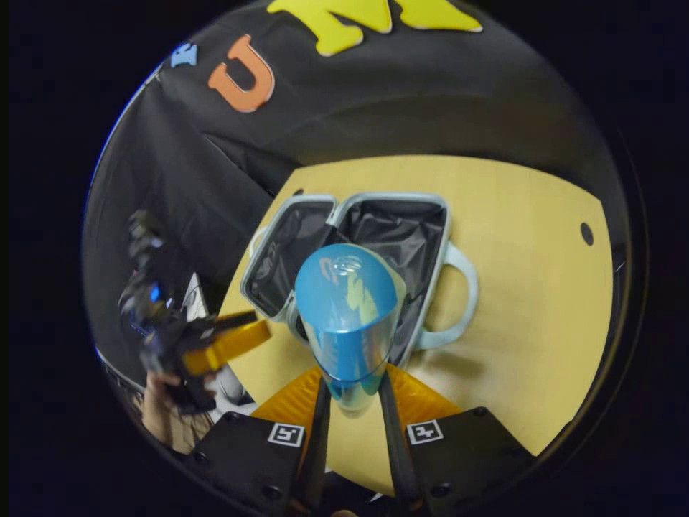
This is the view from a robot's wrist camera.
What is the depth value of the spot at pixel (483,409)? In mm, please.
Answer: Depth: 61 millimetres.
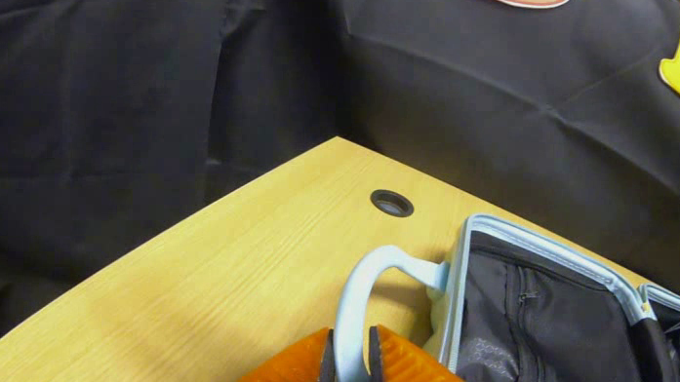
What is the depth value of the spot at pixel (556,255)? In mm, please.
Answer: Depth: 259 millimetres.
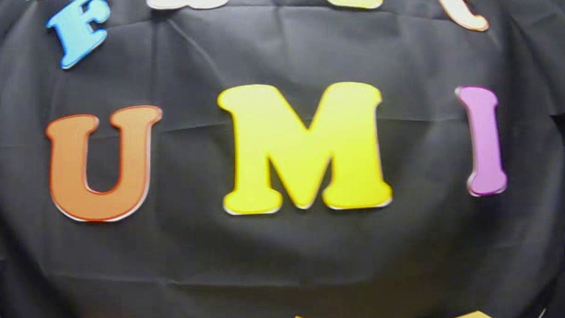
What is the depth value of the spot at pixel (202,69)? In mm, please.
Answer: Depth: 646 millimetres.
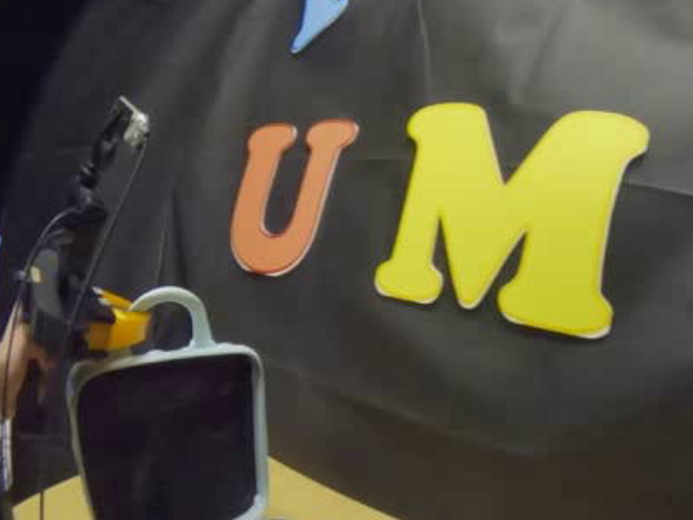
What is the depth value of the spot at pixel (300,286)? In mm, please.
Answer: Depth: 988 millimetres.
